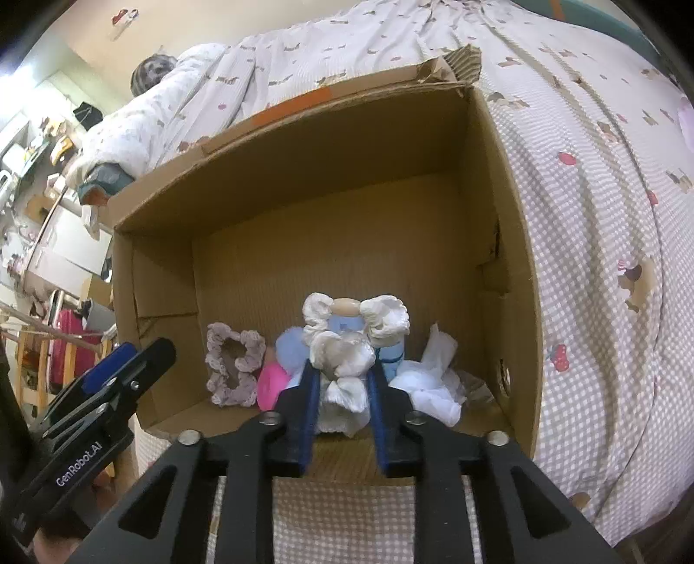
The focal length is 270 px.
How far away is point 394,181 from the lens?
195 mm

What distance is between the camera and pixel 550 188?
180mm

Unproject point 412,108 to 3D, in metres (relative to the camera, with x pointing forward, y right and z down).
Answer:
(0.106, 0.034, -0.097)

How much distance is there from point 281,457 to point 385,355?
109mm

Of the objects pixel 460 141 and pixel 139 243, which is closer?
pixel 460 141

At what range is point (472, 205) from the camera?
0.157m

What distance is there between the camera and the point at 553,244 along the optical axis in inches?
6.92

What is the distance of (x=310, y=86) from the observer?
1.349 feet

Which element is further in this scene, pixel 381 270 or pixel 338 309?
pixel 381 270

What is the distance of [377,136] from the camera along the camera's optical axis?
13.2 cm

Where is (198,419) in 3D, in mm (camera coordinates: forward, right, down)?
(196, -131, 106)

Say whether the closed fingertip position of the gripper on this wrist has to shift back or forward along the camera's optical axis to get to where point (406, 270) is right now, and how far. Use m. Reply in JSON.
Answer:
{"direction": "forward", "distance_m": 0.067}

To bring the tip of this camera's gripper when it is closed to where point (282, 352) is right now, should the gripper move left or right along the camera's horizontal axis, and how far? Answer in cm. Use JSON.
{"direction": "left", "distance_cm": 4.7}

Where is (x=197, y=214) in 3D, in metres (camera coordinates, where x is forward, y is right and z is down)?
(0.193, -0.125, -0.073)

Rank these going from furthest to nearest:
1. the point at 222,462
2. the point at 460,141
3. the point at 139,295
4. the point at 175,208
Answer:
the point at 139,295 → the point at 175,208 → the point at 460,141 → the point at 222,462

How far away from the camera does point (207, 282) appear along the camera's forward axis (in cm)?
25.5

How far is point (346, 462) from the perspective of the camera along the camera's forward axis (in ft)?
0.427

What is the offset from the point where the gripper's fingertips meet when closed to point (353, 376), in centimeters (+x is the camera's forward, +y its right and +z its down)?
(-2.0, 0.2, -0.5)

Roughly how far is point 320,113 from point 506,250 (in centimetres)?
11.1

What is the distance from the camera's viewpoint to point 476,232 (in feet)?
0.523

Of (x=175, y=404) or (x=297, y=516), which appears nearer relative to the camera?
(x=297, y=516)

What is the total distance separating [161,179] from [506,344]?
1.131 ft

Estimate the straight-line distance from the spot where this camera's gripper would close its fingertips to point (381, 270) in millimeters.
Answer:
98

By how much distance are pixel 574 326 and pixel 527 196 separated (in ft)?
0.411

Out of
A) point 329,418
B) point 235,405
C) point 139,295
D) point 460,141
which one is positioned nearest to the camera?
point 329,418

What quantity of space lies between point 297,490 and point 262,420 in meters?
0.163

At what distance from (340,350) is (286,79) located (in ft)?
2.300
